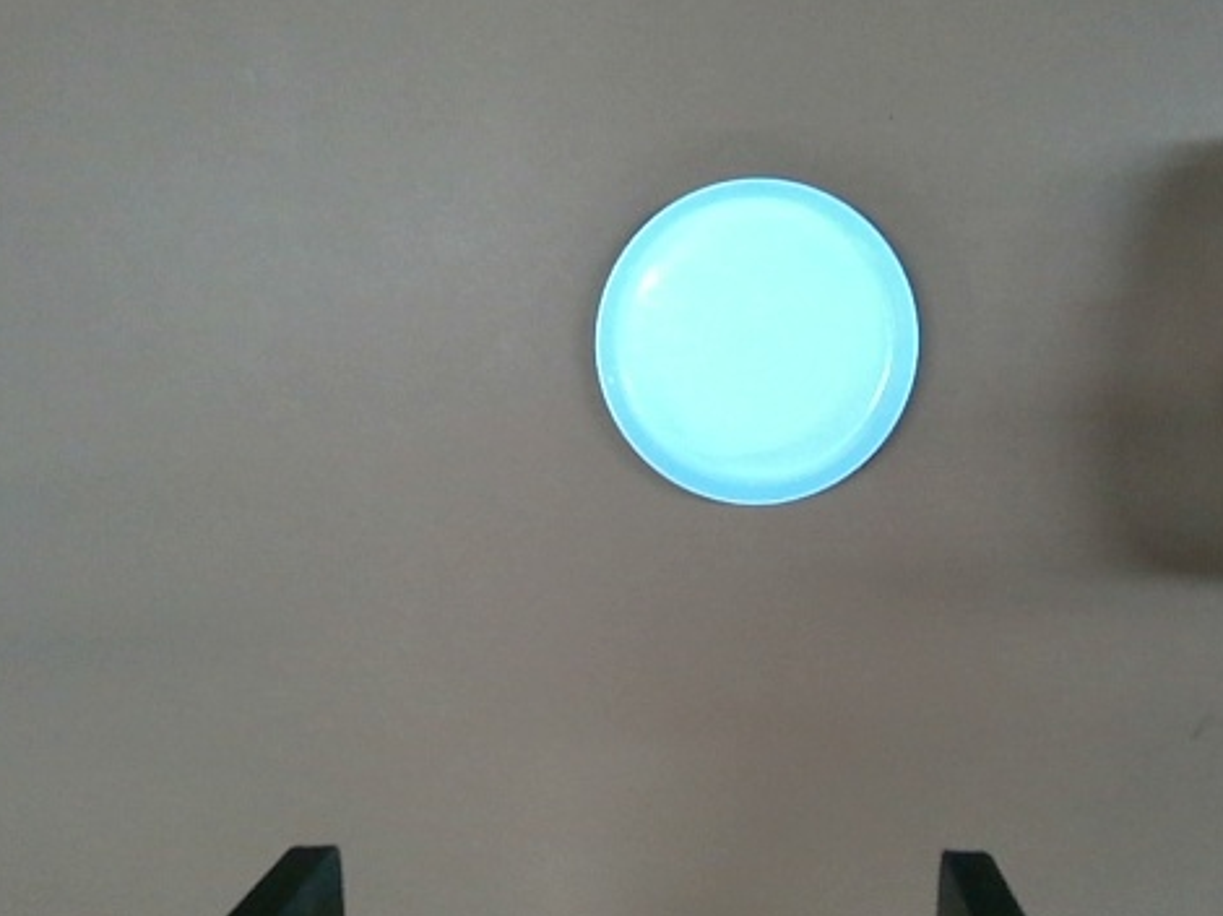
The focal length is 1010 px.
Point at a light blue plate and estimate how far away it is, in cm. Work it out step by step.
Position in the image: (755, 321)
Opposite edges: (757, 180), (757, 503)
Apparent size = 503 - 180 = 323 px
Real size: about 18.5 cm
Distance = focal length * real size / apparent size = 1010 * 18.5 / 323 = 57.8 cm
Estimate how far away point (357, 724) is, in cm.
66.4
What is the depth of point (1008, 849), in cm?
66.5
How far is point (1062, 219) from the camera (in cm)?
57.7
